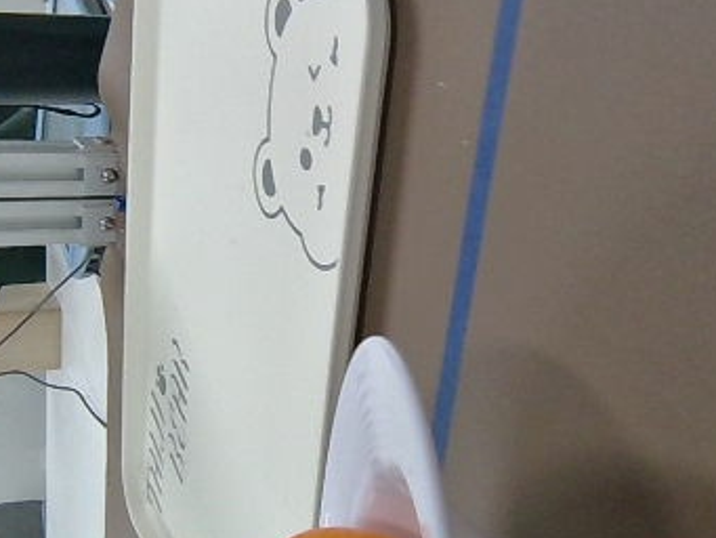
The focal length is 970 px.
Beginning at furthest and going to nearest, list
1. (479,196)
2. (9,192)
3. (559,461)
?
1. (9,192)
2. (479,196)
3. (559,461)

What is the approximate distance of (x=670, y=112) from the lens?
230 mm

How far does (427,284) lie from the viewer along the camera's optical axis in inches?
13.17

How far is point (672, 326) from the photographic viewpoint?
0.235 metres

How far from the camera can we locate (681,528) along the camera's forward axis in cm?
23.6

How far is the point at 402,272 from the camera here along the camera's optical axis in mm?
349

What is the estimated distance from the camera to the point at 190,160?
539 millimetres

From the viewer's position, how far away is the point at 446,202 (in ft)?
1.050

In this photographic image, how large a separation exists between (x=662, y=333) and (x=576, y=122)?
62mm

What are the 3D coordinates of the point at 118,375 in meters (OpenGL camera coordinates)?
(-0.171, -0.076, -0.695)

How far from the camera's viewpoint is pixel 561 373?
0.274 meters

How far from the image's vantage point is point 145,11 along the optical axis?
0.560 meters

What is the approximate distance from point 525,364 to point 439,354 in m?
0.048

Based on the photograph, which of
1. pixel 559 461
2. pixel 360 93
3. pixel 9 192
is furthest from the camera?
pixel 9 192

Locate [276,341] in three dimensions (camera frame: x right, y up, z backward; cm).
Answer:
(-3.8, -3.4, -44.8)

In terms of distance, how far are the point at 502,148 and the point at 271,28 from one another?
16.7 centimetres

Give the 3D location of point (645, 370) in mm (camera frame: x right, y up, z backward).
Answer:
(73, -26, -245)

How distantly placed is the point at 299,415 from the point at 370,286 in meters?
0.090

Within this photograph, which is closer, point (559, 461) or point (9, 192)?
point (559, 461)

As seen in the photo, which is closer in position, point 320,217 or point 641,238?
point 641,238

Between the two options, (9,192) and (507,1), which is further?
(9,192)

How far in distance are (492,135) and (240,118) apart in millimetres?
198

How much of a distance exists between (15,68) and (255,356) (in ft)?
1.171
